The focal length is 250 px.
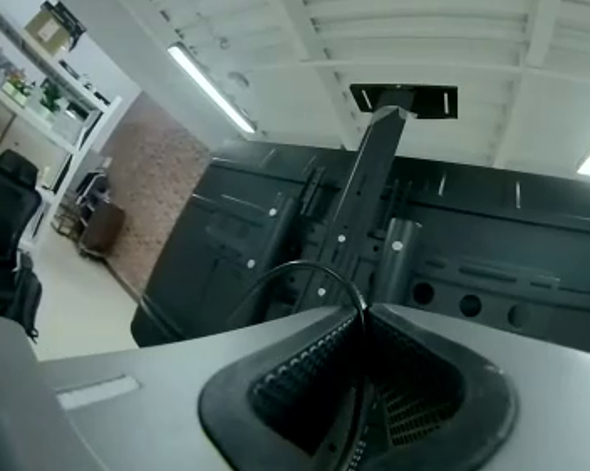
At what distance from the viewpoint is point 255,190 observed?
2.226 feet

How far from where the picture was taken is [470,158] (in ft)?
6.676

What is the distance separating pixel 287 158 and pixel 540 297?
638mm

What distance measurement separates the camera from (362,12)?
1160 mm

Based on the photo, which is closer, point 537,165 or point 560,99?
point 560,99

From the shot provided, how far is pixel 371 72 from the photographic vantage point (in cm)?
163.2

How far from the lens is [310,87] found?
1850 mm

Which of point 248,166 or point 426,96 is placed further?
point 248,166

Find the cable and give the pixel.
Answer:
[315, 267]

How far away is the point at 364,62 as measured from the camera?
135.0 centimetres

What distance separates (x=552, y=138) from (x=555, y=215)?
1.820 meters

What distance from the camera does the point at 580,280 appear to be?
25.4 centimetres

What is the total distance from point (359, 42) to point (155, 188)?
403.6 centimetres

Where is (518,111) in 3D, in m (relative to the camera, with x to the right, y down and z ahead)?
(1.460, -0.786, 1.112)

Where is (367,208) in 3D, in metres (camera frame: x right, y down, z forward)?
(0.117, -0.042, 0.398)

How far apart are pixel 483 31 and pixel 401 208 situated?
4.742ft

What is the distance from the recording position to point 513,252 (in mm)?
328

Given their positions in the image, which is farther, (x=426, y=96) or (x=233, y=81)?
(x=233, y=81)
